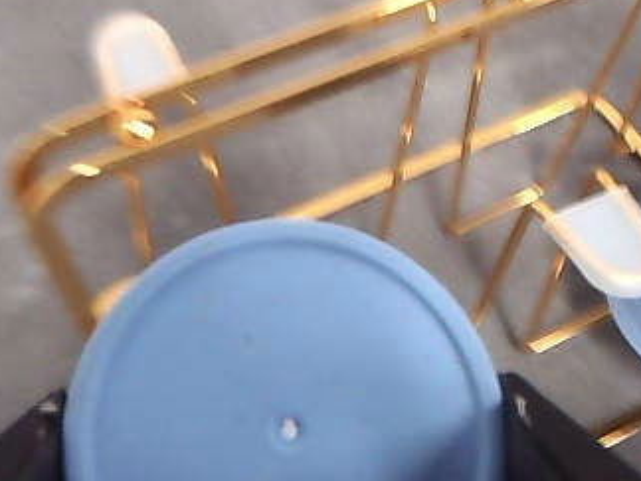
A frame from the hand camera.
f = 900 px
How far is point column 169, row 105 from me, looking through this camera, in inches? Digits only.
7.0
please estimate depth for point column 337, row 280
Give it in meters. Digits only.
0.118
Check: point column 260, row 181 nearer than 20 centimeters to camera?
no
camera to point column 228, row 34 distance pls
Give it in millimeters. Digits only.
407
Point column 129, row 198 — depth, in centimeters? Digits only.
36.6
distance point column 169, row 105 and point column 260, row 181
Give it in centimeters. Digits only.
19.1
